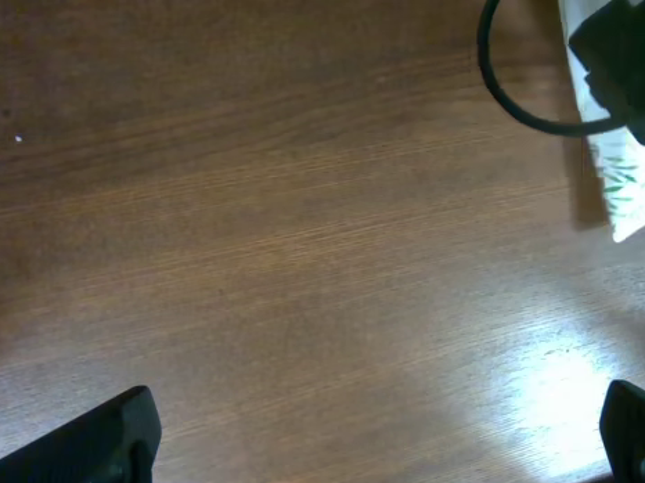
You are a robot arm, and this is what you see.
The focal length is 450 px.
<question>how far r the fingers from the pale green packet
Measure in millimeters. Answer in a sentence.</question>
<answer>The gap is 316 mm.</answer>
